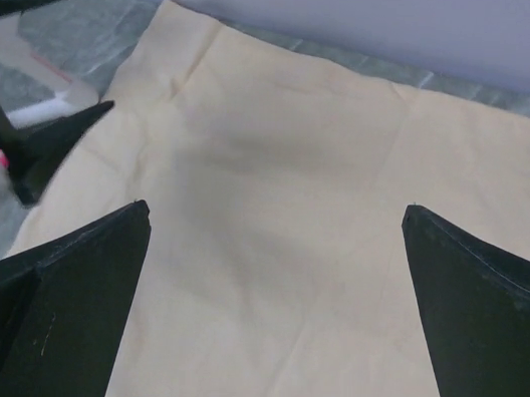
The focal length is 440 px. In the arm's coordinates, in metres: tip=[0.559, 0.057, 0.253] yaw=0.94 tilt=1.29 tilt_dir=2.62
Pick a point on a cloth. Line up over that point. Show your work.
Cloth: at (278, 151)
Going straight down, the gripper lands at: (396, 288)
Error right in the image ≈ -0.104 m
Error up in the image ≈ 0.138 m
Image right, in the arm's axes = (cos(yaw), sin(yaw)) = (cos(0.94), sin(0.94)) = (0.590, 0.808)
Image up, in the arm's axes = (-sin(yaw), cos(yaw)) = (-0.808, 0.590)
Move = error right · image right + error up · image up = -0.104 · (0.590, 0.808) + 0.138 · (-0.808, 0.590) = (-0.173, -0.003) m
Target = tip + move = (0.559, 0.057) + (-0.173, -0.003) = (0.386, 0.054) m
Length of the move = √((-0.173)² + (-0.003)²) = 0.173 m
Lined up already (within 0.02 m)? 0.173 ≥ 0.02, so no
